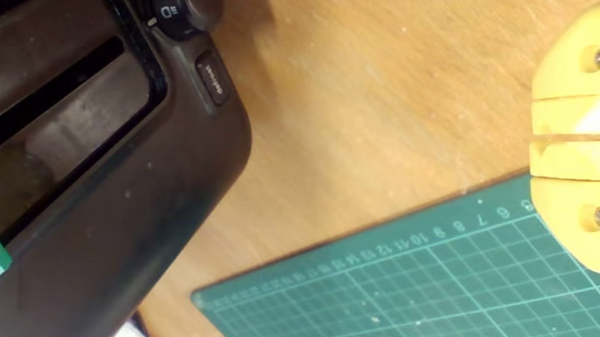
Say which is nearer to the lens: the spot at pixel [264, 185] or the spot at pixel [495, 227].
the spot at pixel [495, 227]
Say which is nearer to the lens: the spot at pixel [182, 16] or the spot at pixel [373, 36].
the spot at pixel [182, 16]
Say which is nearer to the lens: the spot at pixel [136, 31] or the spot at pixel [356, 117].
the spot at pixel [136, 31]
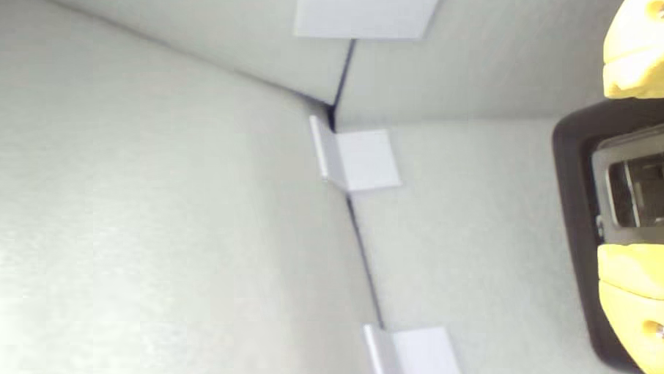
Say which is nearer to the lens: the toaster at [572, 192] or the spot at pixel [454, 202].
the toaster at [572, 192]
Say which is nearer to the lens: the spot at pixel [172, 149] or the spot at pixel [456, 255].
the spot at pixel [172, 149]
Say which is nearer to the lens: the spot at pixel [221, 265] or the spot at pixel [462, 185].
the spot at pixel [221, 265]
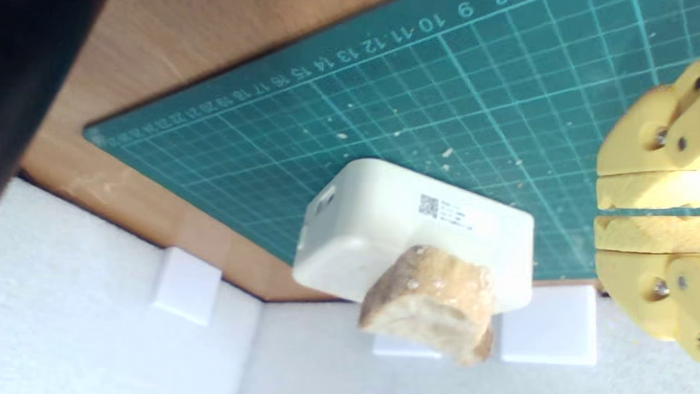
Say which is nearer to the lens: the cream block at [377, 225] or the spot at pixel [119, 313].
the cream block at [377, 225]
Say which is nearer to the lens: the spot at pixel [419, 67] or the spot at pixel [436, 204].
the spot at pixel [419, 67]
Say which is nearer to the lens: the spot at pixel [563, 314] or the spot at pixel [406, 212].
the spot at pixel [406, 212]
